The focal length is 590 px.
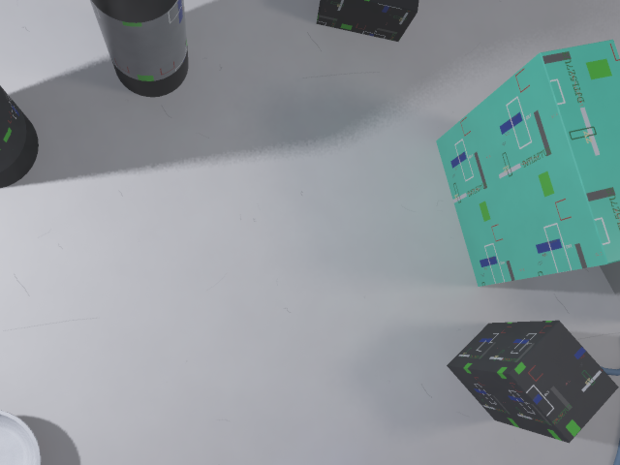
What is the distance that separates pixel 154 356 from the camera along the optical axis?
566 millimetres

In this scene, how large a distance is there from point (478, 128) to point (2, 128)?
0.42 metres

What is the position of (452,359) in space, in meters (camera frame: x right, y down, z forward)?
(0.147, 0.131, 0.612)

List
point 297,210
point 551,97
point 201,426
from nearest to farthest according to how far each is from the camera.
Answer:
point 551,97, point 201,426, point 297,210

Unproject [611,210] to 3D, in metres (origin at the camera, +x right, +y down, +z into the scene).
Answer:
(0.220, -0.016, 0.436)

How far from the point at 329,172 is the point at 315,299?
0.14 meters

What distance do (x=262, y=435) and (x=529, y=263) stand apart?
0.30 metres

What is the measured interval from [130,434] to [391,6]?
49.1 centimetres

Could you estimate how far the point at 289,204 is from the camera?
0.61 m

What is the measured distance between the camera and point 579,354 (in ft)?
1.64

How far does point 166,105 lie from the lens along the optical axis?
60.9 cm

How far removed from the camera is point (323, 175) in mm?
625

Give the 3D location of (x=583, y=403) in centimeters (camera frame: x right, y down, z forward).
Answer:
(22.6, 14.1, 49.2)

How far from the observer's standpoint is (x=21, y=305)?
0.55 metres

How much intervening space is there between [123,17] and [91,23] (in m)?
0.18

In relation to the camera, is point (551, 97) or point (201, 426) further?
point (201, 426)

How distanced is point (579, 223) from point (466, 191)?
17.1cm

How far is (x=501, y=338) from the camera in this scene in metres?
0.56

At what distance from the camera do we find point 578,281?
65.3 centimetres

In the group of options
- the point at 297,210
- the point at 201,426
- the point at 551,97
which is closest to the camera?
the point at 551,97

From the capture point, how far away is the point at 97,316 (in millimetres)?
564
